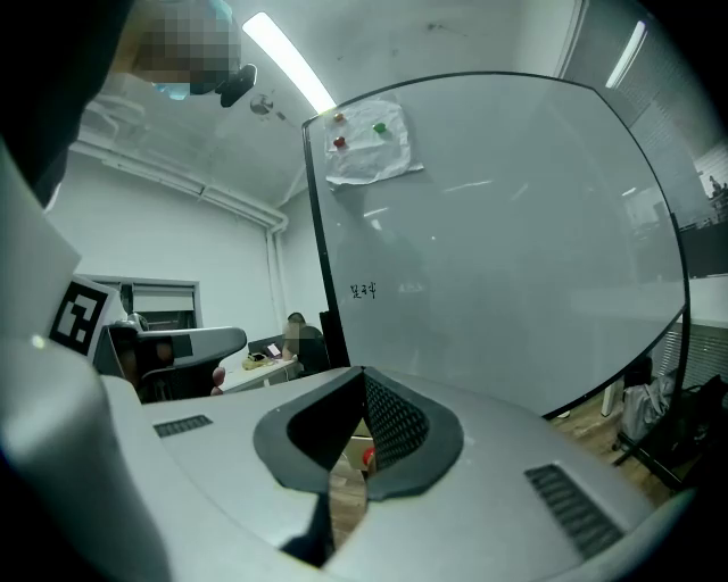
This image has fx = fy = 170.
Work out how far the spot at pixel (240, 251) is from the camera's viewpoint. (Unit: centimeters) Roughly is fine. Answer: 215 centimeters.
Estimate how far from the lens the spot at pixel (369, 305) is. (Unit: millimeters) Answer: Roughly 310 millimeters.
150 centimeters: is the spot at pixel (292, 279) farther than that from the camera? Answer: yes
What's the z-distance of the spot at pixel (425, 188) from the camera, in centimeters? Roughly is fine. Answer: 28 centimeters.
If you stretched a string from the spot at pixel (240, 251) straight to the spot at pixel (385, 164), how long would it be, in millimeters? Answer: I get 2609 millimeters.
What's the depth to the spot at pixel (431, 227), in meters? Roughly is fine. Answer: It's roughly 0.28 meters from the lens.
